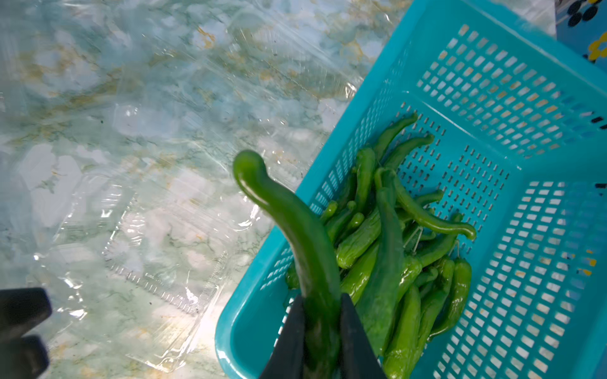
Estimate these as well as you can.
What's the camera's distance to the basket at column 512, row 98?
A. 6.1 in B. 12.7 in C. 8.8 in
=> C. 8.8 in
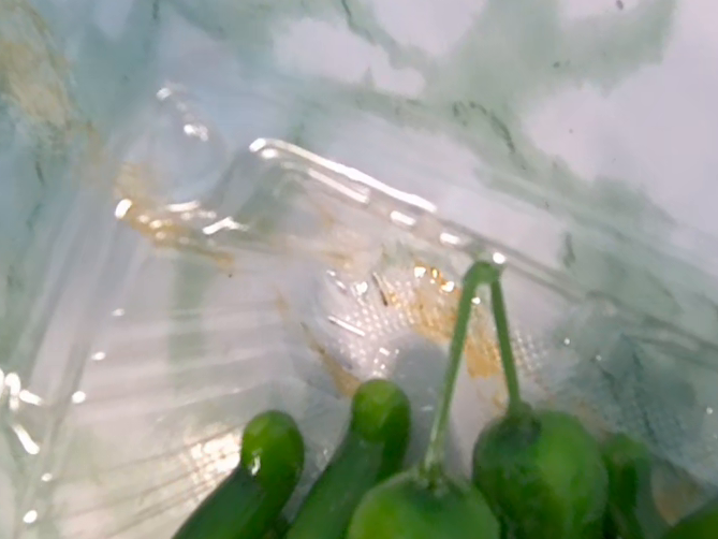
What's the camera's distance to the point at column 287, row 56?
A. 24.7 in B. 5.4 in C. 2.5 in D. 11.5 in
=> B. 5.4 in
